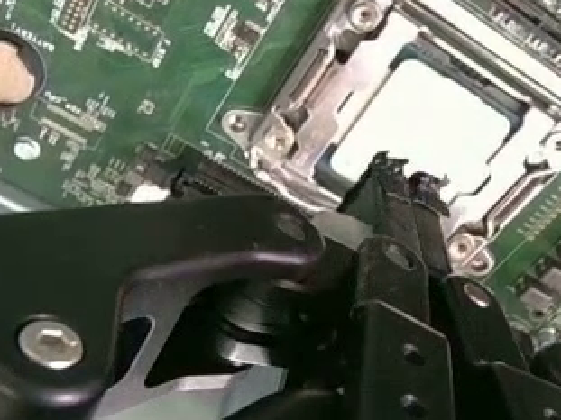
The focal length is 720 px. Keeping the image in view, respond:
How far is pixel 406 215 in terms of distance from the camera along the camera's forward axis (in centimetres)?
13.7

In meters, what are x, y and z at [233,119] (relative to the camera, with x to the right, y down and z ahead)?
(-0.014, -0.027, 0.222)

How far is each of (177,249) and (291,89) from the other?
12.2 cm

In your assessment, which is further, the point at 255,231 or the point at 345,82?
the point at 345,82

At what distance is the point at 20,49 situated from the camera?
0.21m

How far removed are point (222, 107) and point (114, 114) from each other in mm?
34

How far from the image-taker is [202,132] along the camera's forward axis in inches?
8.89

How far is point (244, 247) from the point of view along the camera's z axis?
0.330ft

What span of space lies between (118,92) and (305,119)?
0.06 metres

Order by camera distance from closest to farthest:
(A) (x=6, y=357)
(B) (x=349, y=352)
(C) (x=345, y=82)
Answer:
(A) (x=6, y=357), (B) (x=349, y=352), (C) (x=345, y=82)

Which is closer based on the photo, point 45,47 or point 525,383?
point 525,383

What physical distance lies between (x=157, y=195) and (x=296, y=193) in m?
0.04

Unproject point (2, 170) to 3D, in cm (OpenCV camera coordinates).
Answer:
(-9.0, -1.3, 24.4)

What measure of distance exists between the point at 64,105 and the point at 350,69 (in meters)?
0.09

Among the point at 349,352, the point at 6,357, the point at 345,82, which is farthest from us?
the point at 345,82

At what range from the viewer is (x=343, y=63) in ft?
0.66

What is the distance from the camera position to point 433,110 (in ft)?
0.66

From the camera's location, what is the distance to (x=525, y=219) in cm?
22.7

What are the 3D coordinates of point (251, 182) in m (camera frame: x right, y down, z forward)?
(-0.009, -0.008, 0.233)

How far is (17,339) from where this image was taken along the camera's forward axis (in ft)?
0.23

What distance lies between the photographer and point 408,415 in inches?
3.08

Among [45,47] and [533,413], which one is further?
[45,47]
